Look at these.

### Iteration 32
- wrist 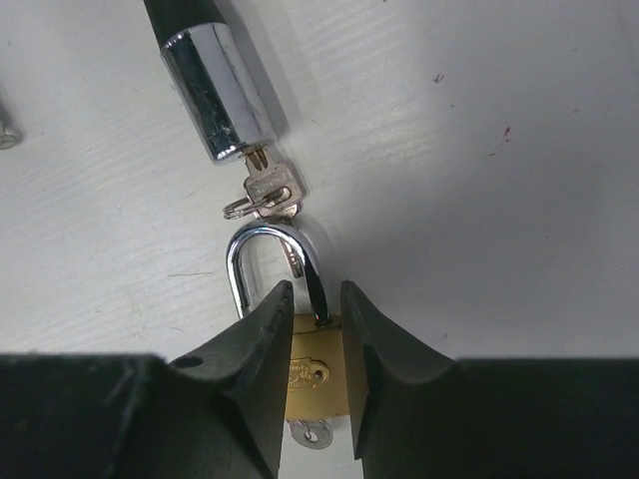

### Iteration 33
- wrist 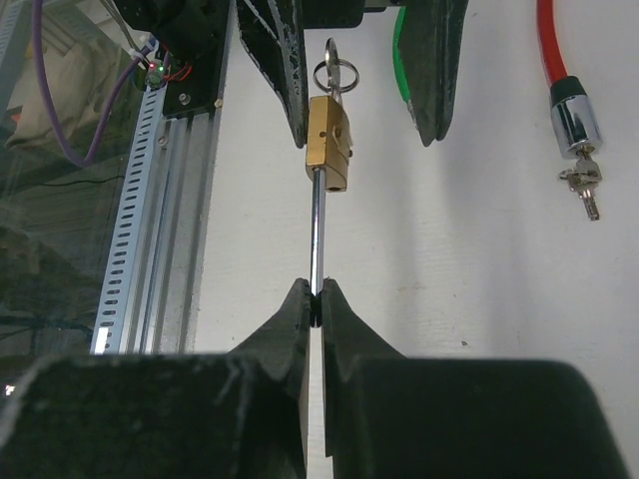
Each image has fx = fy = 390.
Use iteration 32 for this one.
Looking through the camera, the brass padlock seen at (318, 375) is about 147 millimeters away.
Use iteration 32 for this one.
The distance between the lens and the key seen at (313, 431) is 177 millimeters.
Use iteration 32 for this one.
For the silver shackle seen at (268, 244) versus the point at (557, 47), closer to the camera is the point at (557, 47).
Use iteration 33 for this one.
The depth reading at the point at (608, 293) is 259 millimeters.
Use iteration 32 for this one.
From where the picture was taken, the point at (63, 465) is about 29 millimeters away.
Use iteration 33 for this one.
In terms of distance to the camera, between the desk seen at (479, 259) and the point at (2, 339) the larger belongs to the point at (2, 339).
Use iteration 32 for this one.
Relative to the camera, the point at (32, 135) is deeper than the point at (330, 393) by 27 millimeters.
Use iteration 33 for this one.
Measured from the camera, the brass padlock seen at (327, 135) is 134 millimeters away.
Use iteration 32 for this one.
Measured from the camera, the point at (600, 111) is 111 millimeters away.
